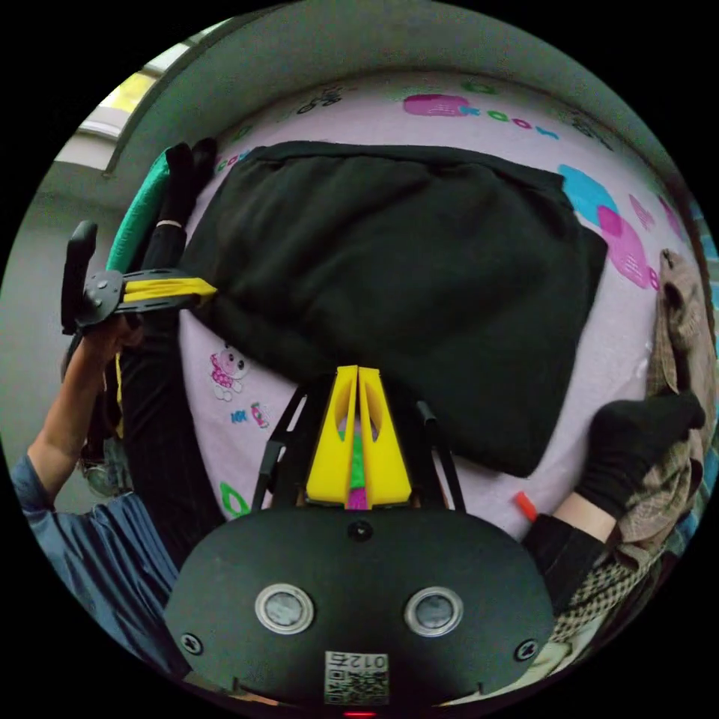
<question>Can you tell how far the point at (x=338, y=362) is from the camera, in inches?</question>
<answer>roughly 7.9 in</answer>
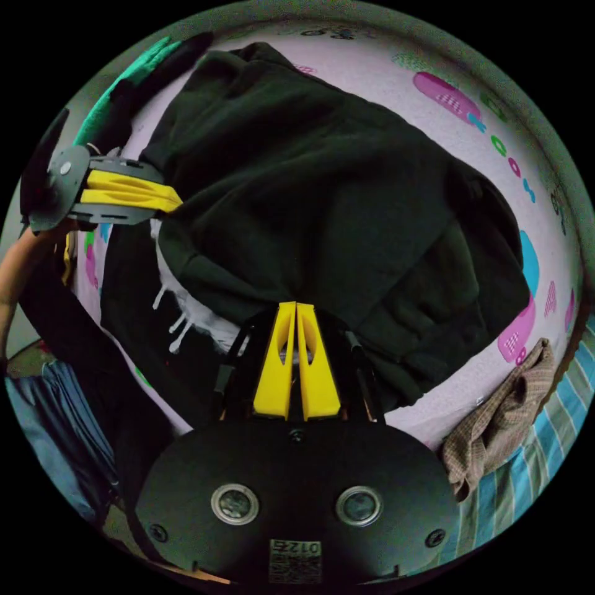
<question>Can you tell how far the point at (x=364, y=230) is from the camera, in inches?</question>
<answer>roughly 5.0 in</answer>
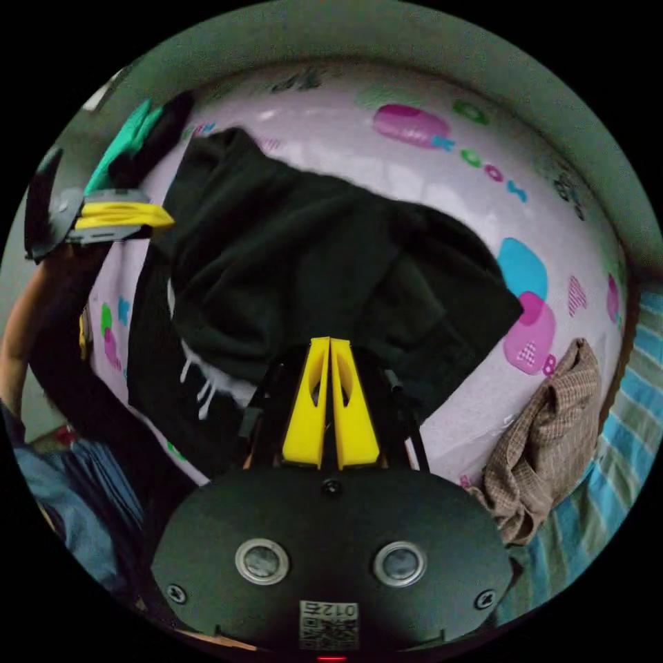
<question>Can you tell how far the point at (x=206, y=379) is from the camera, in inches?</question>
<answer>roughly 11.6 in</answer>
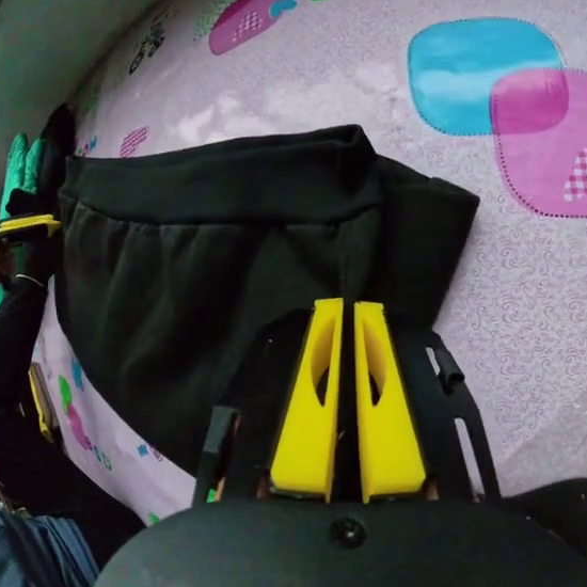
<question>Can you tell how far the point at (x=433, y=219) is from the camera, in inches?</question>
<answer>roughly 6.8 in</answer>
